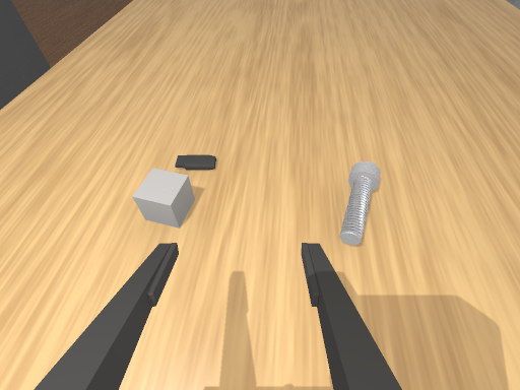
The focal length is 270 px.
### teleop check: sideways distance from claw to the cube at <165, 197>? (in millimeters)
61 mm left

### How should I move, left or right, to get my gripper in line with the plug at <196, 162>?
left

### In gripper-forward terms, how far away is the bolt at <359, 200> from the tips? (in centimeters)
approximately 9.6 cm

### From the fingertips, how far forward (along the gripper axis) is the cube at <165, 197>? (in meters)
approximately 0.081 m

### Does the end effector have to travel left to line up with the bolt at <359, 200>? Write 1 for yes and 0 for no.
0

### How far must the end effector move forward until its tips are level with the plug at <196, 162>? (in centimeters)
approximately 14.6 cm

